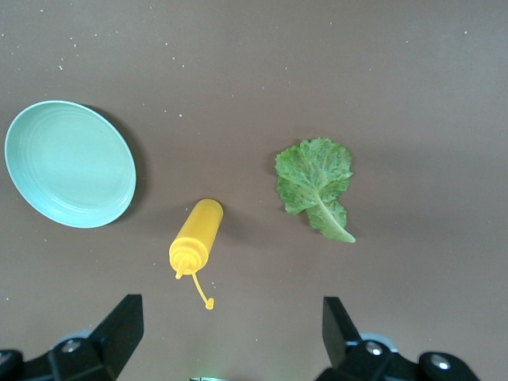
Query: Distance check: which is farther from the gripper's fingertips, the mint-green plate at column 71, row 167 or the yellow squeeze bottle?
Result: The mint-green plate
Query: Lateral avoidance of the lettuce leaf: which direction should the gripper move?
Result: Left
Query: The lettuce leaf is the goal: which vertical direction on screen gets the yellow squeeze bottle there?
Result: Up
